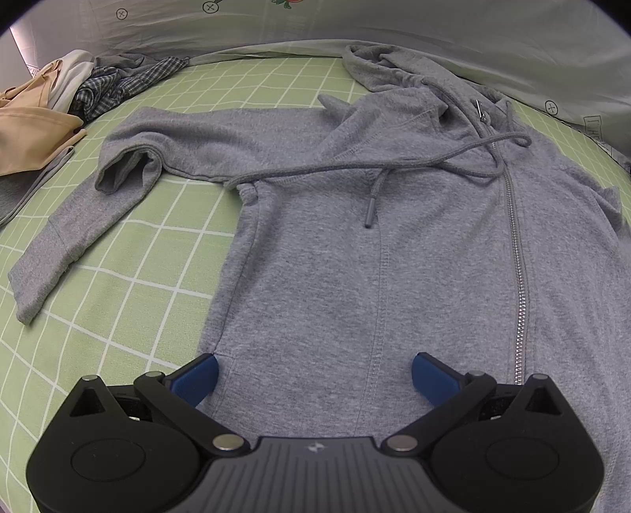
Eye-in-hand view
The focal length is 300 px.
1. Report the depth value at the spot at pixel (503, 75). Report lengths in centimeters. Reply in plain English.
From the lens, the spot at pixel (503, 75) is about 30.0 centimeters away.
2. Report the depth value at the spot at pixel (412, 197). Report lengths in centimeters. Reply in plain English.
From the lens, the spot at pixel (412, 197) is about 19.4 centimeters away.
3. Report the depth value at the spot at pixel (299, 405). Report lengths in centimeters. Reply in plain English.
From the lens, the spot at pixel (299, 405) is about 13.6 centimeters away.
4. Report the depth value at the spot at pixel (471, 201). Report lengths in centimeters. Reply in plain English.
From the lens, the spot at pixel (471, 201) is about 19.3 centimeters away.
